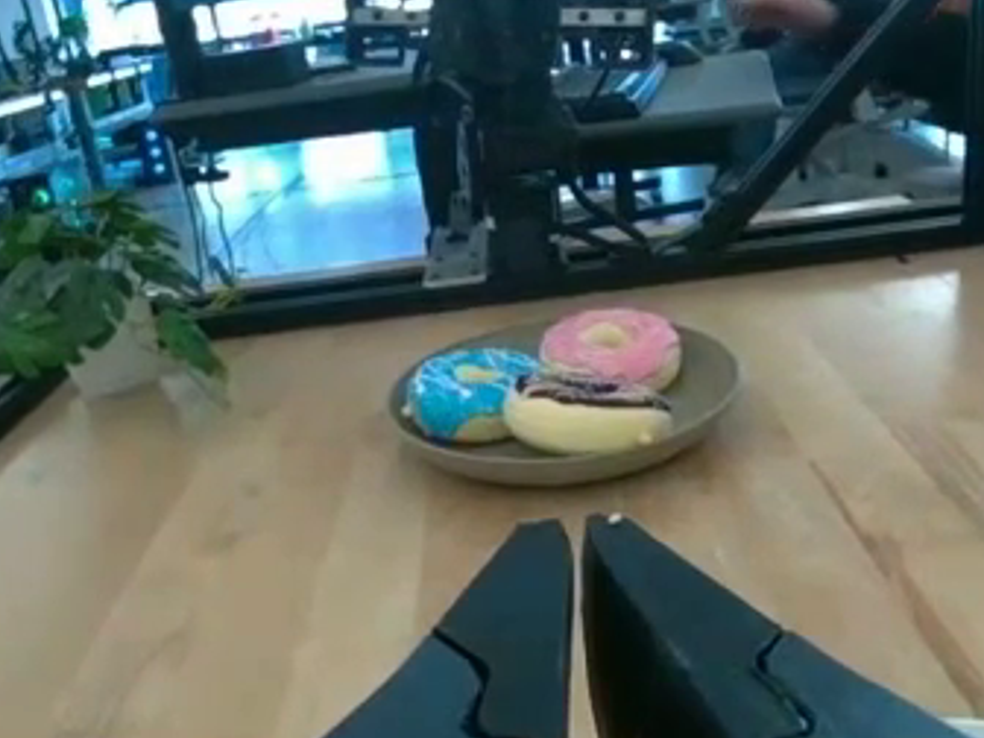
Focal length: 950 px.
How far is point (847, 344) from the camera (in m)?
0.568
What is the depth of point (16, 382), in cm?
66.1
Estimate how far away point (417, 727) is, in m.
0.061
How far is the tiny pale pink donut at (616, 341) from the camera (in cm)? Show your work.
Actual span: about 7.7 cm
Edges: (547, 331), (680, 356)
Span in the image = sqrt((680 - 547)^2 + (356 - 331)^2) = 135 px
Depth = focal length * actual span / span in the image = 950 * 7.7 / 135 = 54.2 cm
